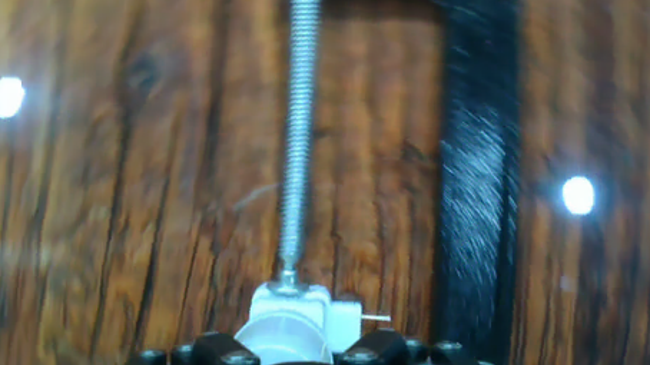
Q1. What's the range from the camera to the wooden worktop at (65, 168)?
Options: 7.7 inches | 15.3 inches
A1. 15.3 inches

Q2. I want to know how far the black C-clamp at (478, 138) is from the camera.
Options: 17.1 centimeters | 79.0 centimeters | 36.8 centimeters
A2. 36.8 centimeters

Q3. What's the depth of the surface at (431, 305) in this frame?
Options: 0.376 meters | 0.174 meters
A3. 0.376 meters

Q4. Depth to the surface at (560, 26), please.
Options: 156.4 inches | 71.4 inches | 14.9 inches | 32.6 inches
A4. 14.9 inches

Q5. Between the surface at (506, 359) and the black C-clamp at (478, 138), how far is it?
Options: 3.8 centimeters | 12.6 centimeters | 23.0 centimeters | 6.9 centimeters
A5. 12.6 centimeters

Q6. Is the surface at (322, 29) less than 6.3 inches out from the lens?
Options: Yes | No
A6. No

